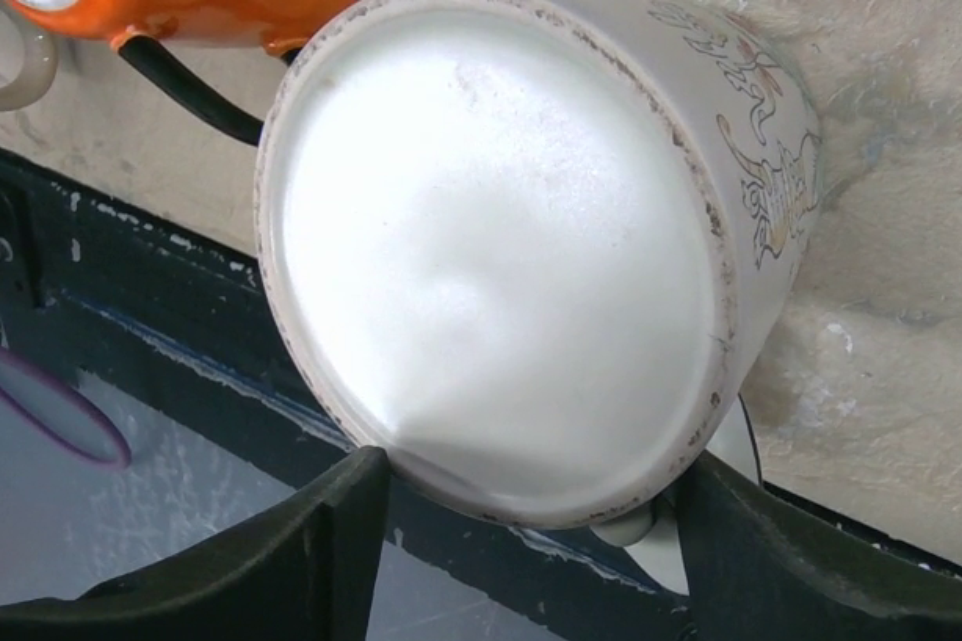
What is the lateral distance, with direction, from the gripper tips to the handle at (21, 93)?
Left: 21.5 cm
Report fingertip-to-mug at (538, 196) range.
6.3 cm
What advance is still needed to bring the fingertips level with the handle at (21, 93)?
18.9 cm
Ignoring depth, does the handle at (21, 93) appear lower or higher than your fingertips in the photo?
Higher
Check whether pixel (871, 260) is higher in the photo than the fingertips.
Yes
